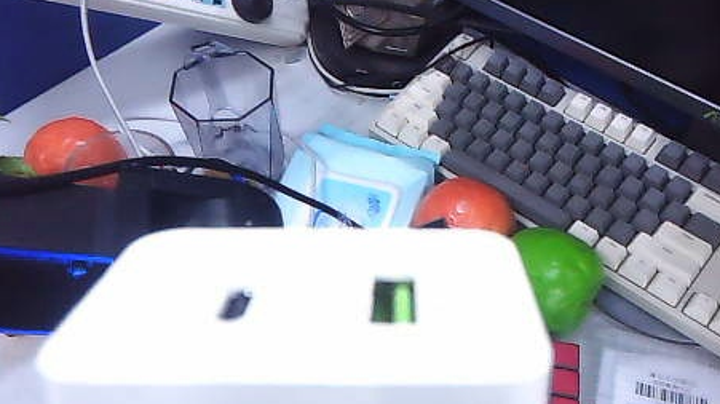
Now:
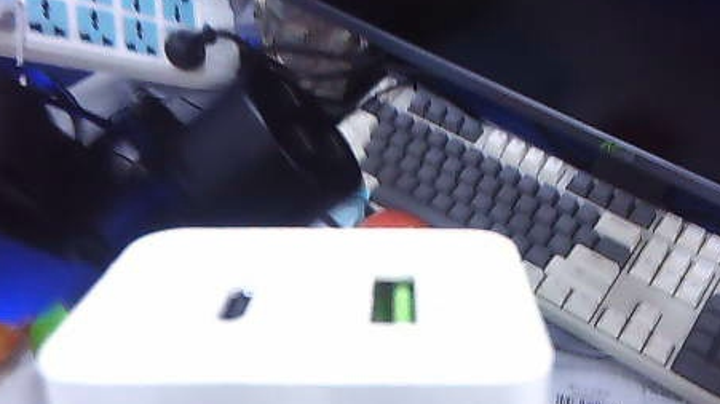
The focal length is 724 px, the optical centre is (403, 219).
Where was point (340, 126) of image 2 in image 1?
[410, 86]
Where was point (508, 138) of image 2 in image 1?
[592, 102]
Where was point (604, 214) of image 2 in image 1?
[697, 189]
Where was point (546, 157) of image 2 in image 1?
[634, 124]
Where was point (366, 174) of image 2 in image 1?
[436, 138]
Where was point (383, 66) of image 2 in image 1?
[459, 21]
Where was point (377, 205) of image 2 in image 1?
[447, 171]
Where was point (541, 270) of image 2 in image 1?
[624, 248]
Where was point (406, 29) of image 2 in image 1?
out of view
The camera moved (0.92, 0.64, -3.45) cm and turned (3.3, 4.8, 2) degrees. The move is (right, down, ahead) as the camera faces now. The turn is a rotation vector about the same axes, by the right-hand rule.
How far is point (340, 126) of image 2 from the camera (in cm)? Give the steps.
Same point in image 1: (410, 86)
Lens distortion: small
Without the rotation = (410, 86) rotated by (-3.3, -4.8, -2) degrees = (346, 129)
Parallax in x = 346 - 340 = 6 px, too small to triangulate
Depth by eye ~ 69.1 cm
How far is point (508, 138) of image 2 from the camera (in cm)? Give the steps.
Same point in image 1: (592, 102)
Lens distortion: small
Without the rotation = (592, 102) rotated by (-3.3, -4.8, -2) degrees = (524, 141)
Parallax in x = 524 - 508 = 16 px
Pixels from centre = 524 - 403 = 121 px
Depth = (focal length * move right - pixels from centre * move ahead) / parallax = (724 * 0.92 - 121 * (-3.45)) / 16 = (666.08 - (-417.45)) / 16 = 1083.53 / 16 = 67.7 cm
